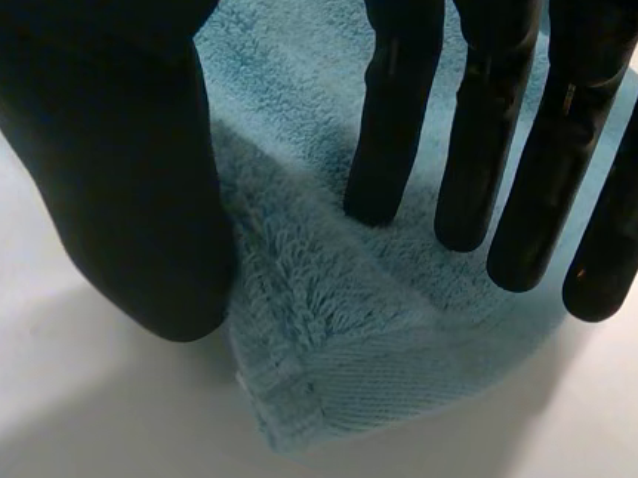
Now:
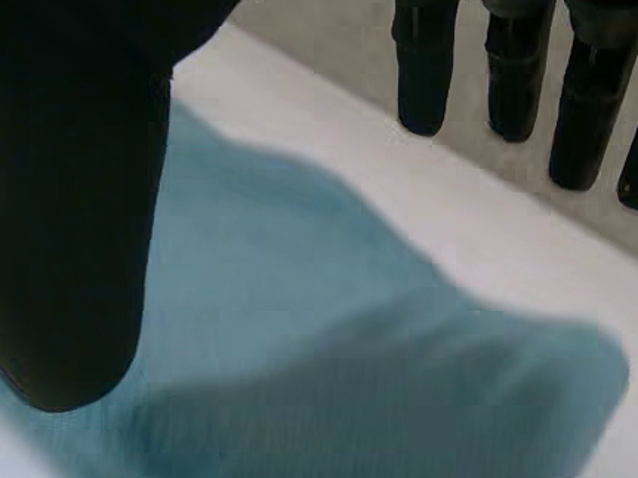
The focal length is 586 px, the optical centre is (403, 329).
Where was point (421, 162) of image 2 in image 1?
out of view
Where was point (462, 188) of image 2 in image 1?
out of view
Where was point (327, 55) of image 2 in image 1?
out of view
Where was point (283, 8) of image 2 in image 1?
out of view
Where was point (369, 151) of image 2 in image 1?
out of view
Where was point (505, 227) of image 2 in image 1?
out of view
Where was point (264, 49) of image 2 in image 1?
out of view
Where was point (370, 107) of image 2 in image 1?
out of view
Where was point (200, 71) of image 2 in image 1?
out of view
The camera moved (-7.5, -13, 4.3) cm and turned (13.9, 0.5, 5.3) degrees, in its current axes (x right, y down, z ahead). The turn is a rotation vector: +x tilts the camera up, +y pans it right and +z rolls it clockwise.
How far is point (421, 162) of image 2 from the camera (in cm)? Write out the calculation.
Match in image 1: out of view, so can't triangulate
Depth by eye ≈ 60.7 cm
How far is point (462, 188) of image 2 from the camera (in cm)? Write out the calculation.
Match in image 1: out of view, so can't triangulate
Depth by eye ≈ 58.7 cm
